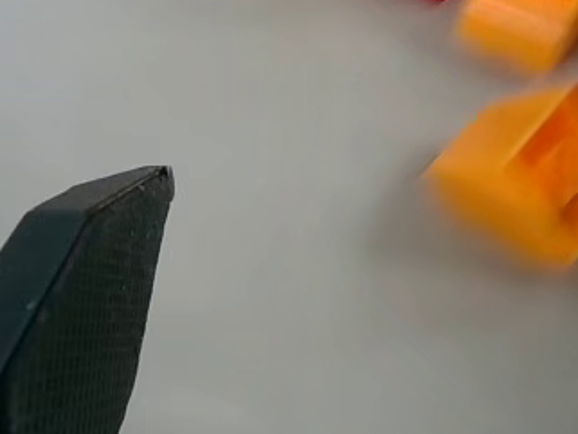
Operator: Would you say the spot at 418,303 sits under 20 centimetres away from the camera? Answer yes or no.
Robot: yes
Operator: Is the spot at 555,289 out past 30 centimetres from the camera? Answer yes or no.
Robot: no
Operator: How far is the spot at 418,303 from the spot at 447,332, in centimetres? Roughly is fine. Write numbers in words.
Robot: one centimetre
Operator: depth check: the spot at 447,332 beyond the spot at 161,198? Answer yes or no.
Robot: yes
